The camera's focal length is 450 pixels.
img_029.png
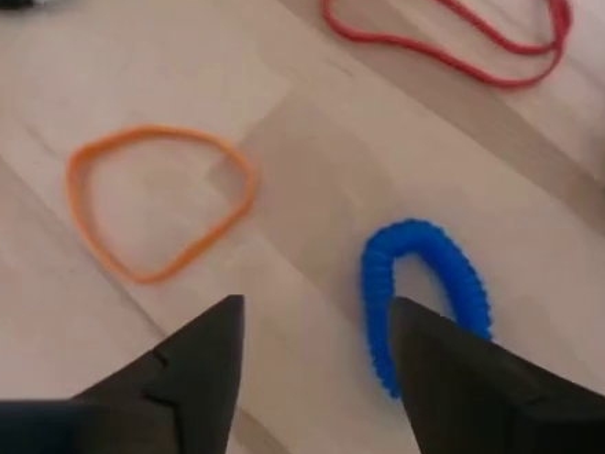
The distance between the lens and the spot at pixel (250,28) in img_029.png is 6.5 inches.
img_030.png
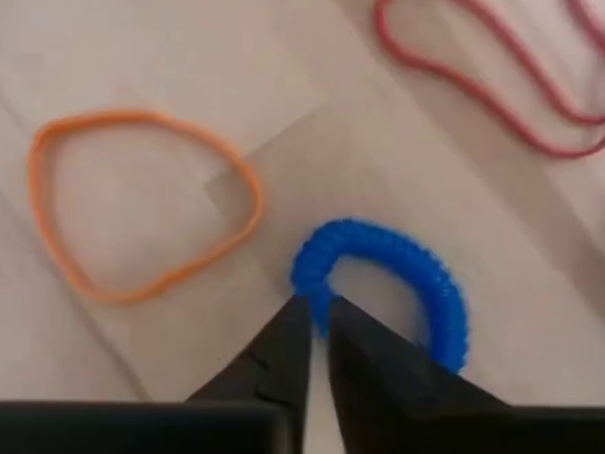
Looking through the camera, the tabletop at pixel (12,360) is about 4.6 inches away.
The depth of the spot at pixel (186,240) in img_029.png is 6.0 inches.
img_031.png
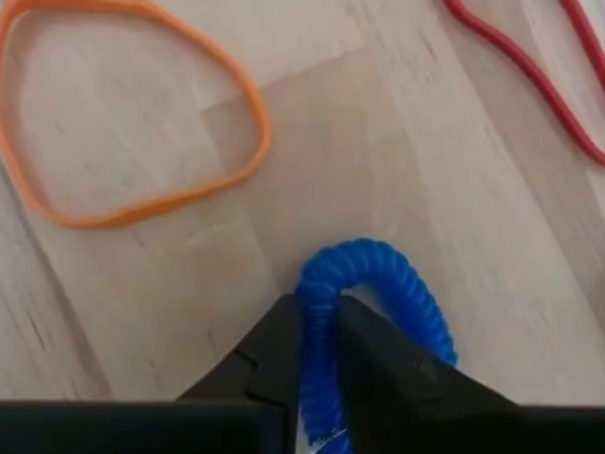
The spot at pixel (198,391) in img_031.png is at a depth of 2.4 inches.
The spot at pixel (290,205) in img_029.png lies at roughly 6.1 inches from the camera.
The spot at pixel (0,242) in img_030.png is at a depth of 4.7 inches.
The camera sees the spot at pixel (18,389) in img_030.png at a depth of 4.6 inches.
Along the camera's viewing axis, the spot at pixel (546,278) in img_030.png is 5.6 inches out.
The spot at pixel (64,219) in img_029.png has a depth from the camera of 6.1 inches.
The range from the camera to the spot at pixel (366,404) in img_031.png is 3.1 inches.
